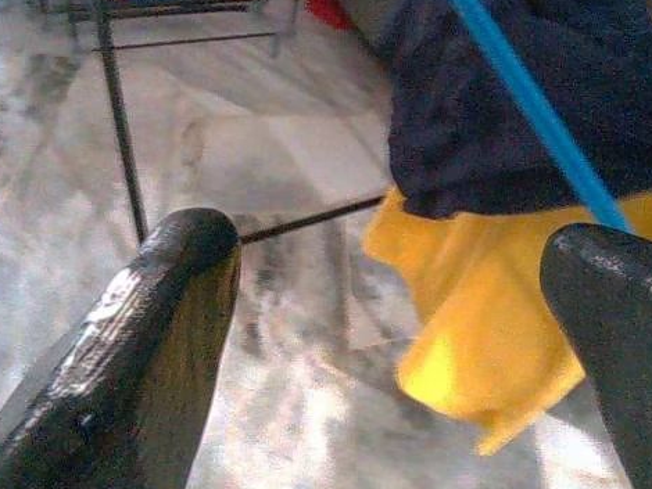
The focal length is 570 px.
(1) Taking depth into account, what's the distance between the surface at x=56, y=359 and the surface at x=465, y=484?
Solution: Approximately 83.7 centimetres.
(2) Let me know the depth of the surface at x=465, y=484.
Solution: Approximately 80.1 centimetres.
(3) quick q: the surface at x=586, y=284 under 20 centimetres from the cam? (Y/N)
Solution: Y.
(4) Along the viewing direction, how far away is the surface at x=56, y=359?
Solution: Approximately 6.4 centimetres.
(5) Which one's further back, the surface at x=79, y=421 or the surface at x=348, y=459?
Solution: The surface at x=348, y=459.
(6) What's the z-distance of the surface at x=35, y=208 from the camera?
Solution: Approximately 95.7 centimetres.
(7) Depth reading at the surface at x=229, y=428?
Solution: Approximately 78.3 centimetres.
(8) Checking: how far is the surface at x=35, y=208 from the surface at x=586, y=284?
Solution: Approximately 101.6 centimetres.
